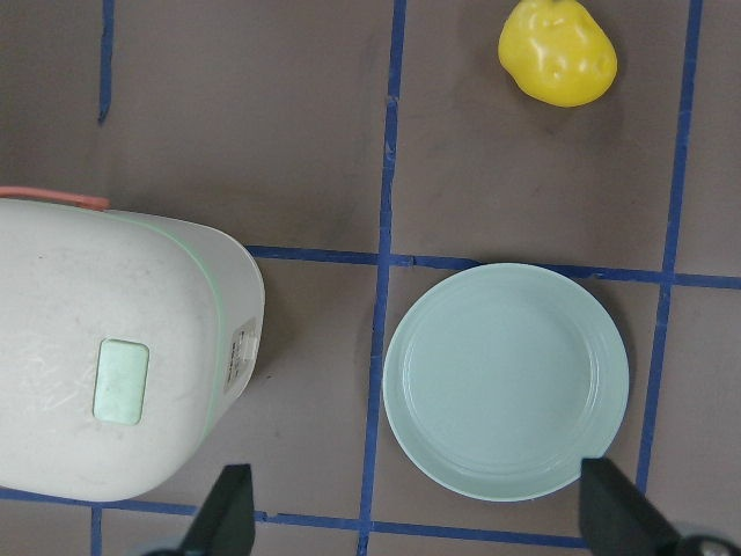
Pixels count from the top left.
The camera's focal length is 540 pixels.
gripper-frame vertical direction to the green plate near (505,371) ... down
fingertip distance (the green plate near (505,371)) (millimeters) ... 314
